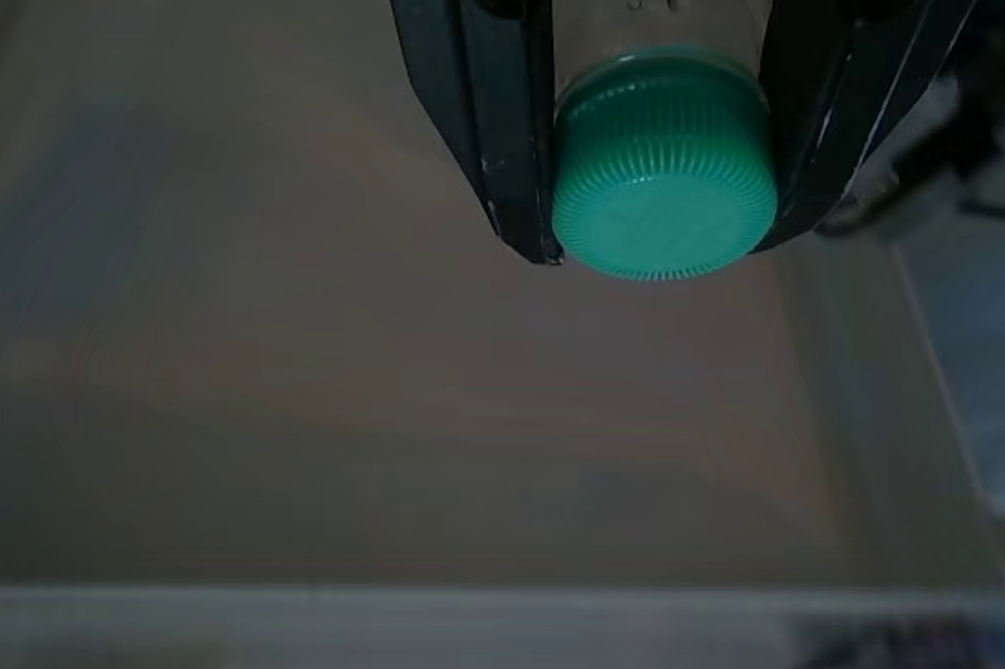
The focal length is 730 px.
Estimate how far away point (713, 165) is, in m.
0.078
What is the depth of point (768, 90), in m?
0.083
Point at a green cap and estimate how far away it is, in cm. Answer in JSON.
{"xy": [664, 169], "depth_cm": 7.8}
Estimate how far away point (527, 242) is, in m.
0.093
